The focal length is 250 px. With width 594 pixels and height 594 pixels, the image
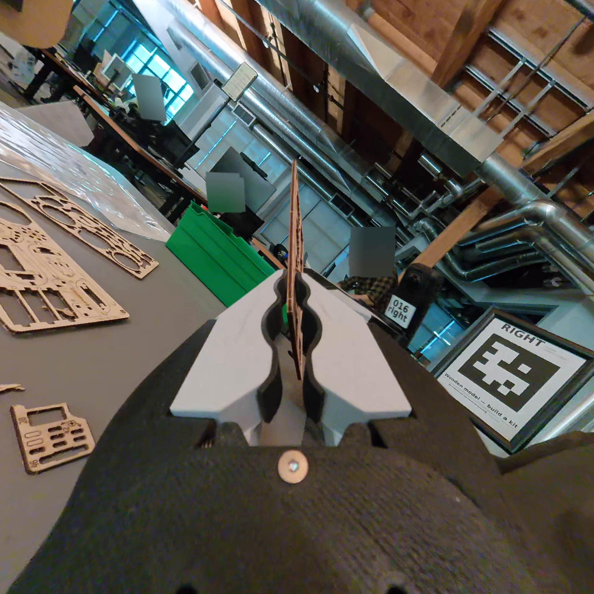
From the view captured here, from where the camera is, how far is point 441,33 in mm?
2410

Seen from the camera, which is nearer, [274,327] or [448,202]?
[274,327]

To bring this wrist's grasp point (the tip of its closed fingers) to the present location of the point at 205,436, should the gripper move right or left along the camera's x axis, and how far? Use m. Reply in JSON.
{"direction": "left", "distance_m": 0.022}

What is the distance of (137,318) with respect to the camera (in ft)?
0.847

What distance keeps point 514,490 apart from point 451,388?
52.1 centimetres

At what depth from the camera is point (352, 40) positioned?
2229mm

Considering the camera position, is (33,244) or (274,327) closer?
(274,327)

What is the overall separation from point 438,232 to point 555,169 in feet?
4.640

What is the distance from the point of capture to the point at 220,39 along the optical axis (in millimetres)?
4643

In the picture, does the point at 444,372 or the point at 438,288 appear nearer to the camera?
the point at 438,288

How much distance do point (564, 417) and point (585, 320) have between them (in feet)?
3.058

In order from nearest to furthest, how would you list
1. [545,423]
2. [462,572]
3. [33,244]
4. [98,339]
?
[462,572] < [98,339] < [33,244] < [545,423]

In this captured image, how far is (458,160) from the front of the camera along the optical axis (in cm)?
231.5

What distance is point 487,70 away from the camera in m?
2.374

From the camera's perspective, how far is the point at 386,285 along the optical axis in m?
1.900

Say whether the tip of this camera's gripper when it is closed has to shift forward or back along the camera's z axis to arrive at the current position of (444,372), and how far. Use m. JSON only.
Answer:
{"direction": "forward", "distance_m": 0.580}

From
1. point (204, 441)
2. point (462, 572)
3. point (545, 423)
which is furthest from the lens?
point (545, 423)

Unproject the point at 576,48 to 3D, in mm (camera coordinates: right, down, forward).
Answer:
(2078, -1850, 1854)

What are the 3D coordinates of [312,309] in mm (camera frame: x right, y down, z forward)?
(6, 5, 102)

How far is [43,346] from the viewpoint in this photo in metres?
0.165

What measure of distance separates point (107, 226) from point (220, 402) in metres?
0.418

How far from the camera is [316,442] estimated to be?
13.21 inches

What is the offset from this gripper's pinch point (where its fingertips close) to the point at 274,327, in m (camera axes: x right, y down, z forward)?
(-0.009, 0.026, -0.058)

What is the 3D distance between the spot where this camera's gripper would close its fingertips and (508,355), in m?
0.783

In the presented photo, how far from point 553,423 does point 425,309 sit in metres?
3.004

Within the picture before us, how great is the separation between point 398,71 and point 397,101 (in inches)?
8.69

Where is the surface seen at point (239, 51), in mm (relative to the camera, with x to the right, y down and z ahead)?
(-1056, -4524, 4587)
